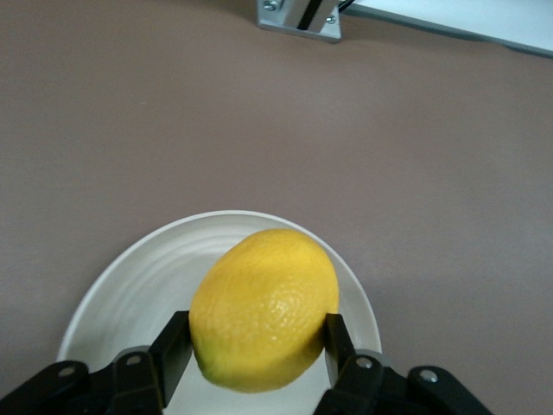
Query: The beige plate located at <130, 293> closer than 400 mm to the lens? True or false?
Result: True
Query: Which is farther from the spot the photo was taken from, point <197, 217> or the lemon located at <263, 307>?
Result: Point <197, 217> is deeper.
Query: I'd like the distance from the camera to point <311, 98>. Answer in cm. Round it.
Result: Maybe 29 cm.
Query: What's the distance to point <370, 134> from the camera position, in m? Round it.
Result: 0.30 m.
